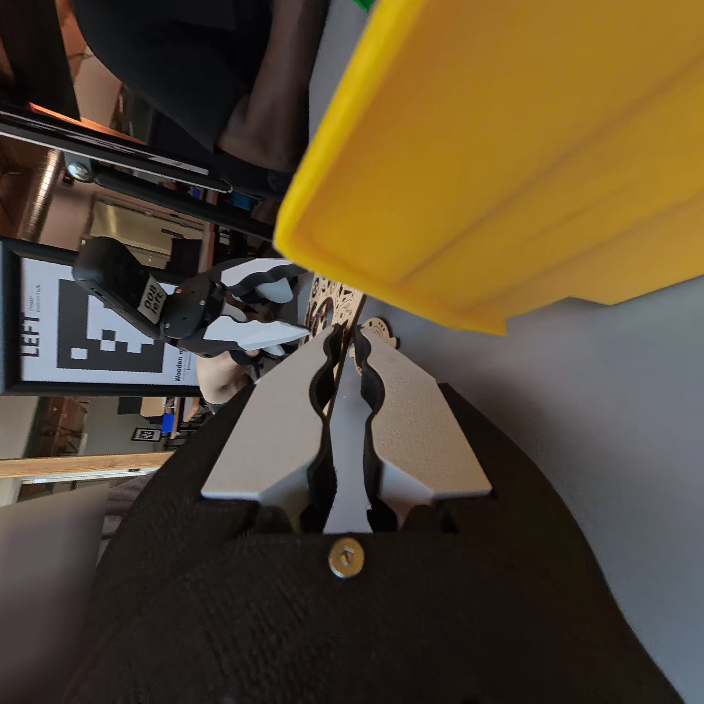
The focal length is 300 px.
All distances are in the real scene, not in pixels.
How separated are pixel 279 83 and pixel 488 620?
583mm

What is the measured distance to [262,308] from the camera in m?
0.367

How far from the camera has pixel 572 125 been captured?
1.43 inches

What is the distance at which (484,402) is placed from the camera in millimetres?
124

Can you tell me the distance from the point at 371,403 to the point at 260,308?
0.960ft

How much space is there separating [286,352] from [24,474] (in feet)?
14.889

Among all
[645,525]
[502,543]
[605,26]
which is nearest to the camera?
[605,26]

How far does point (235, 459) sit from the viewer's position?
7.1cm

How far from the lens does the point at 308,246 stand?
0.055 m

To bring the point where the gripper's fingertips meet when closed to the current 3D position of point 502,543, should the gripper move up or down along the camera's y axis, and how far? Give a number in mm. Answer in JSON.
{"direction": "down", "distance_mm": 49}

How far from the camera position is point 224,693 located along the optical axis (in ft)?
0.123

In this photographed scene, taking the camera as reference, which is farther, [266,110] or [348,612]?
[266,110]

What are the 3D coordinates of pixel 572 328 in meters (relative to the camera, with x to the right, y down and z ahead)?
(0.074, -0.008, 0.099)

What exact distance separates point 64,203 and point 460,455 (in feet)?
23.734

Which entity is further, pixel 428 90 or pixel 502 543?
pixel 502 543

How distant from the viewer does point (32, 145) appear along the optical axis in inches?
172.89

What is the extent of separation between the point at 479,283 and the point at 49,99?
6.641m

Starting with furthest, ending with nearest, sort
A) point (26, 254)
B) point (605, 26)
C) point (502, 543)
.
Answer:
point (26, 254)
point (502, 543)
point (605, 26)

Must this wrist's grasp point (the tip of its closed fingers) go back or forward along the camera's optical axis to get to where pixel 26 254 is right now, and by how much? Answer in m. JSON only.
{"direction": "forward", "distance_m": 0.287}

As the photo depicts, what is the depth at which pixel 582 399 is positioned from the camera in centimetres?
9.4

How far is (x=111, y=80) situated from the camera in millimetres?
4684

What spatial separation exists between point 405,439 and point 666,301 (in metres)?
0.081

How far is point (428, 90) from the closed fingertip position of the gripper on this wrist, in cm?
12.1

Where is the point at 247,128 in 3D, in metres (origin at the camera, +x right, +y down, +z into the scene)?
(-0.164, -0.350, 0.462)

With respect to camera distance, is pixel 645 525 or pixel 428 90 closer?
pixel 428 90

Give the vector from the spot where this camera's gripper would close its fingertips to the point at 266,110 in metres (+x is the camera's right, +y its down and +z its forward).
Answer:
(-0.128, -0.350, 0.291)

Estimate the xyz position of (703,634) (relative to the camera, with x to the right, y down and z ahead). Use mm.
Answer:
(82, 66, 69)
